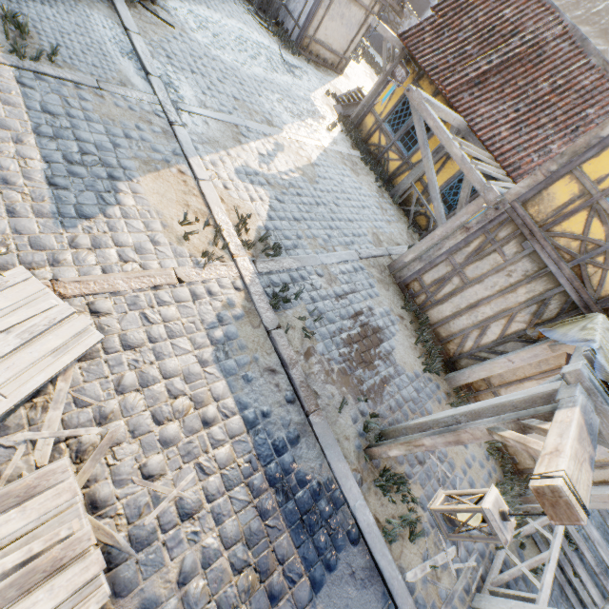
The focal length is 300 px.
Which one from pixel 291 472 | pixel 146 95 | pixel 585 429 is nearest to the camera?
pixel 585 429

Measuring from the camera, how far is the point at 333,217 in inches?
310

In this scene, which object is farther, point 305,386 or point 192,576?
point 305,386

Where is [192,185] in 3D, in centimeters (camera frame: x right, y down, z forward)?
(-207, -221, 562)

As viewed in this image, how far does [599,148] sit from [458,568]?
7135 millimetres

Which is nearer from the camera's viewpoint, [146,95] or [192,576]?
[192,576]

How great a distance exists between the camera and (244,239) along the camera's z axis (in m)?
5.69

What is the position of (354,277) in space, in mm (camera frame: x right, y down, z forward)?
(1164, -632, 7098)

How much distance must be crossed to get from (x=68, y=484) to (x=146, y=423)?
2.76 feet

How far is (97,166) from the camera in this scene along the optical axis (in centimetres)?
469

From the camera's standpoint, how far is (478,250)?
652cm

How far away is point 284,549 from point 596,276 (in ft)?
21.4

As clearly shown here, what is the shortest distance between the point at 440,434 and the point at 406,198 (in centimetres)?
873

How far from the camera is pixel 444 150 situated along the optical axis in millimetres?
9188

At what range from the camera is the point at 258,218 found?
6.20m

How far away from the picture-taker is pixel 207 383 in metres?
4.04

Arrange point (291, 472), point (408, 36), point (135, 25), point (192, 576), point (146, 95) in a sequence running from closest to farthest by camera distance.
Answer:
1. point (192, 576)
2. point (291, 472)
3. point (146, 95)
4. point (135, 25)
5. point (408, 36)

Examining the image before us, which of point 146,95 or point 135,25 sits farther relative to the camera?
point 135,25

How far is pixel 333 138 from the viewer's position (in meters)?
10.3

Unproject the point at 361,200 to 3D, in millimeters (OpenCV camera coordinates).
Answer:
(1718, -3163, 9242)

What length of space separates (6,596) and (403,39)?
44.3 ft

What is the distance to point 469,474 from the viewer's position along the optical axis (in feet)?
19.9

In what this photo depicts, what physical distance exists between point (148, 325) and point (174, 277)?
0.87 m
